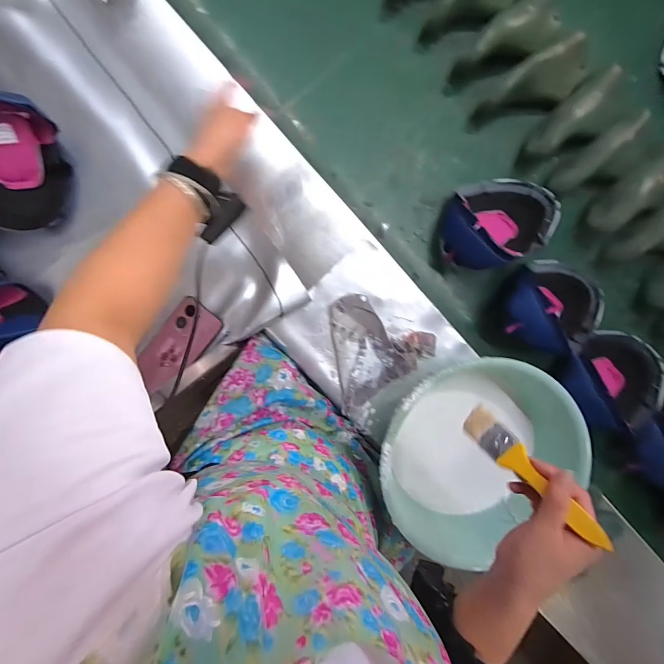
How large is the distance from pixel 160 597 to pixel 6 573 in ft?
0.19

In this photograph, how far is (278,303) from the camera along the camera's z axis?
54.4 centimetres

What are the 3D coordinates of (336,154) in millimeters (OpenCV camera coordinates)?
(8, -312, 594)

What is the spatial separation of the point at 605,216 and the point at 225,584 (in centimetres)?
73.2

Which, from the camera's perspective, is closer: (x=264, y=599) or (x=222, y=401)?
(x=264, y=599)

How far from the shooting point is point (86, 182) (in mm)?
524

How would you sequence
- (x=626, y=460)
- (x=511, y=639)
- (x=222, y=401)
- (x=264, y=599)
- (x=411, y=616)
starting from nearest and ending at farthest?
(x=264, y=599) → (x=411, y=616) → (x=511, y=639) → (x=222, y=401) → (x=626, y=460)

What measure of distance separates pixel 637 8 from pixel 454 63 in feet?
1.12

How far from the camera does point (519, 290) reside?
0.57 metres

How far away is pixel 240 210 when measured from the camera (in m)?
0.43

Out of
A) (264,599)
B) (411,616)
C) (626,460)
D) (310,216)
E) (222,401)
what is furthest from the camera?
(626,460)

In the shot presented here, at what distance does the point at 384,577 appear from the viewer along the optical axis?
10.38 inches

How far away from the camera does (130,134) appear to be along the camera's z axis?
1.755 feet

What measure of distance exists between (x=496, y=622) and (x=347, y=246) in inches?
19.87

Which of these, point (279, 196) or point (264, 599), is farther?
point (279, 196)

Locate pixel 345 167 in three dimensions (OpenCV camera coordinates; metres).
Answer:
(0.024, -0.292, 0.597)

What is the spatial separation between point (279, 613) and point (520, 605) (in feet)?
0.85

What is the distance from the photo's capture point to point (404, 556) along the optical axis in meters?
0.60

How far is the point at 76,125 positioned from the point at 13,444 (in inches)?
22.05

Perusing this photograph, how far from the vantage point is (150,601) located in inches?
5.47

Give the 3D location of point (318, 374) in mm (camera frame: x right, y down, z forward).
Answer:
(-23, 75, 590)

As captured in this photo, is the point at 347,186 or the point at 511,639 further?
the point at 347,186

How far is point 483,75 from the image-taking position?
0.56 meters
